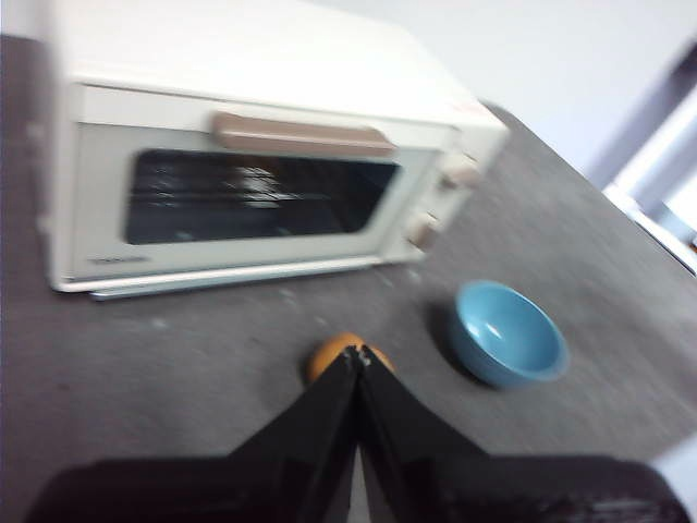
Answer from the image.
Please determine whether the surface at <325, 387> is closer to the camera than the surface at <534, 32>.
=> yes
Please determine whether the surface at <273, 269> is closer to the camera than the surface at <534, 161>.
=> yes
Please determine whether the surface at <616, 49> is closer to the camera than the surface at <399, 204>.
=> no
Estimate, in the real 3D scene, the distance from the surface at <399, 204> to the surface at <567, 316>. Round it.
=> A string stretched from the surface at <399, 204> to the surface at <567, 316> would measure 0.32 m.
What depth would a depth sensor at the camera report for the surface at <567, 316>? Round it.
=> The photo places the surface at <567, 316> at a depth of 0.65 m.
If I drew a straight line from the surface at <534, 32> to the surface at <534, 161>, how long would it be? Round it.
=> As the crow flies, the surface at <534, 32> to the surface at <534, 161> is 0.33 m.
What's the length of the vector from the surface at <325, 387> to the surface at <616, 49>? Round it.
=> The segment joining the surface at <325, 387> and the surface at <616, 49> has a length of 1.50 m.
